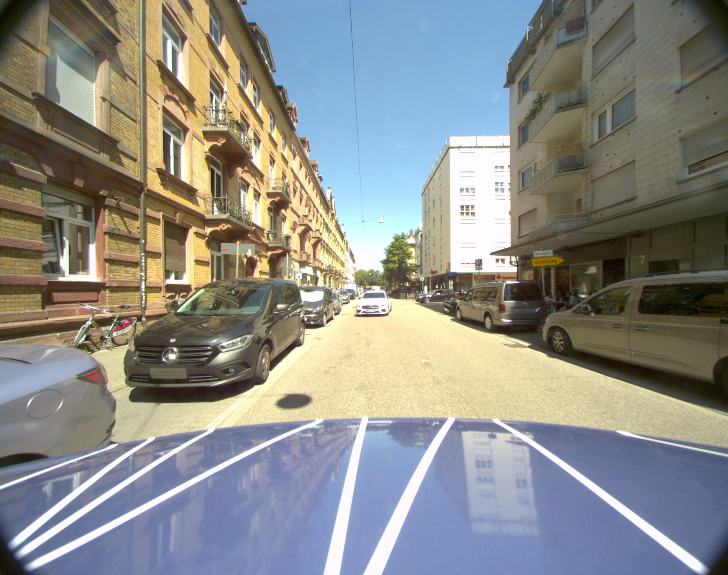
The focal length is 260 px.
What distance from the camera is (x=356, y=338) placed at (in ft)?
28.2

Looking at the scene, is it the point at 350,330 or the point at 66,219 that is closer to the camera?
the point at 66,219

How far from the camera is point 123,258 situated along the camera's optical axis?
697 cm

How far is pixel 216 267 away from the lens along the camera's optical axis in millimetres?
11549

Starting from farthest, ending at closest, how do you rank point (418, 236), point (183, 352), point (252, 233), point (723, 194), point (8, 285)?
1. point (418, 236)
2. point (252, 233)
3. point (723, 194)
4. point (8, 285)
5. point (183, 352)

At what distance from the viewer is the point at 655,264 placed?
862 centimetres

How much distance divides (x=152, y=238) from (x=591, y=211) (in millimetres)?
16339

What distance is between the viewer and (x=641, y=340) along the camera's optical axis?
4200mm

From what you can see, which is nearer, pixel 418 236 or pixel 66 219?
pixel 66 219

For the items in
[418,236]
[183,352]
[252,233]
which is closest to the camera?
[183,352]

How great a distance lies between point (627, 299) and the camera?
15.0 ft

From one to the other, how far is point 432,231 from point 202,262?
33.4 m

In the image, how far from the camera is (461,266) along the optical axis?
29.2 m

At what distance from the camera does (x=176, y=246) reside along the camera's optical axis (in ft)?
29.8

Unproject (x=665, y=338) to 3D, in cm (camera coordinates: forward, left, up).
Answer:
(390, -458, -73)

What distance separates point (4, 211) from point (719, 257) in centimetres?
1660

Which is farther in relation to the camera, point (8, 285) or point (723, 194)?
point (723, 194)

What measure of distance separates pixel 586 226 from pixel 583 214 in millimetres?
539

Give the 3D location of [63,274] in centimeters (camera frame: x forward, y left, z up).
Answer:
(684, 807, 44)

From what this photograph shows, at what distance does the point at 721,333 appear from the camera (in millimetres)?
3305

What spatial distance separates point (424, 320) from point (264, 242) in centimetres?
1102

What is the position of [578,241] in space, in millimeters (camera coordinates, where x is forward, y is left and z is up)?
(10570, -8818, 2031)

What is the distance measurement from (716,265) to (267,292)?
11.9 m
